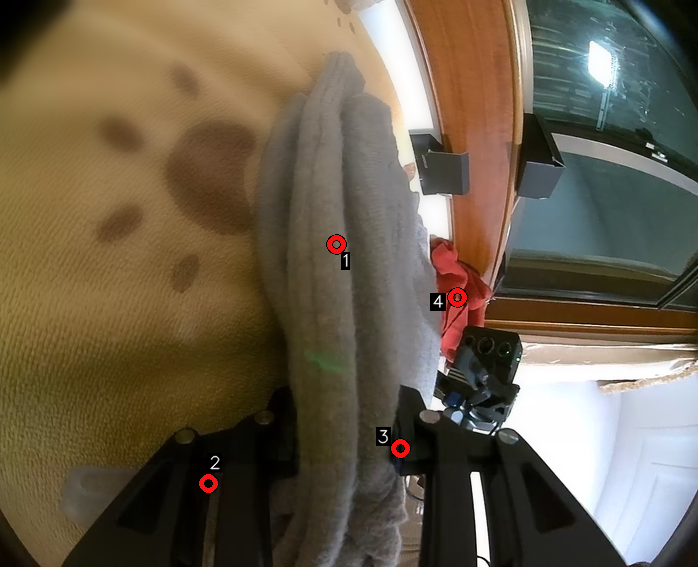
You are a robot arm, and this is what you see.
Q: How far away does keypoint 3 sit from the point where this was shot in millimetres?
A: 74 millimetres.
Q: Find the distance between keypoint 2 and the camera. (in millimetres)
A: 61 millimetres.
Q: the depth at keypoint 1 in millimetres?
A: 84 millimetres.
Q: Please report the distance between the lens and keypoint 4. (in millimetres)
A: 526 millimetres.
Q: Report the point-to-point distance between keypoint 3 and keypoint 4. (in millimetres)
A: 505 millimetres.
